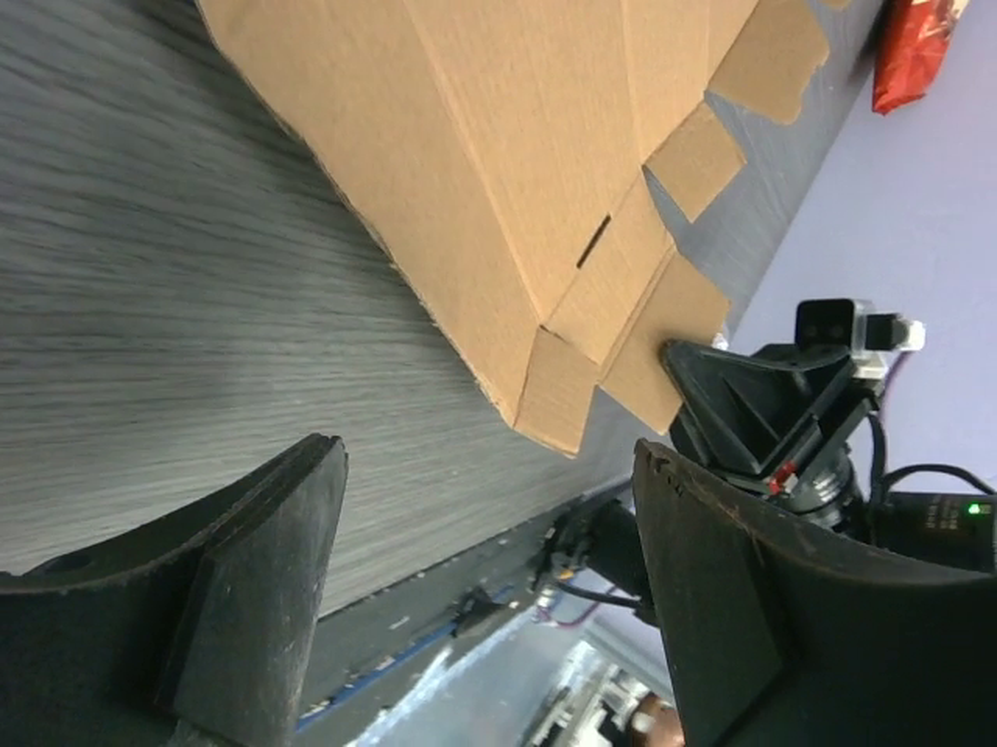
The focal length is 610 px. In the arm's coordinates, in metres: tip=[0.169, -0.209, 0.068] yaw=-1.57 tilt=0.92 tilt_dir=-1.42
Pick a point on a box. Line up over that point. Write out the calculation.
Box: at (489, 133)
Where the gripper would land: (326, 356)
Error right in the image ≈ 0.068 m
Error up in the image ≈ 0.044 m
Image right, in the arm's axes = (cos(yaw), sin(yaw)) = (cos(-1.57), sin(-1.57)) = (0.001, -1.000)
Image up, in the arm's axes = (-sin(yaw), cos(yaw)) = (1.000, 0.001)
Move = error right × image right + error up × image up = 0.068 × (0.001, -1.000) + 0.044 × (1.000, 0.001) = (0.044, -0.068) m
Goal = tip + move = (0.169, -0.209) + (0.044, -0.068) = (0.213, -0.277) m
Distance to move = √(0.044² + (-0.068)²) = 0.081 m
Already lined up (within 0.02 m)? 0.081 ≥ 0.02, so no
